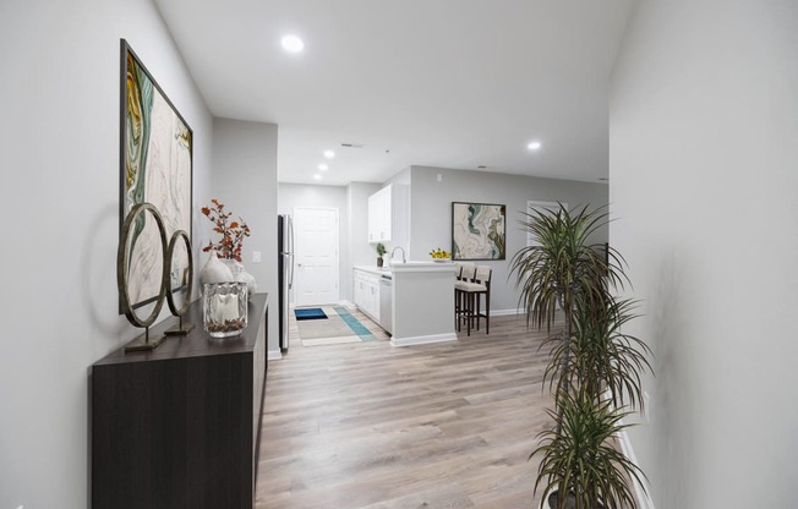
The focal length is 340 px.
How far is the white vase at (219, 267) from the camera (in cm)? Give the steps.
Endpoints: (213, 251), (213, 283)
Actual size ≈ 23.5 cm
Size in the image = 283 − 251 = 32 px
Depth = focal length × actual size ÷ size in the image = 340 × 23.5 ÷ 32 = 249.7 cm
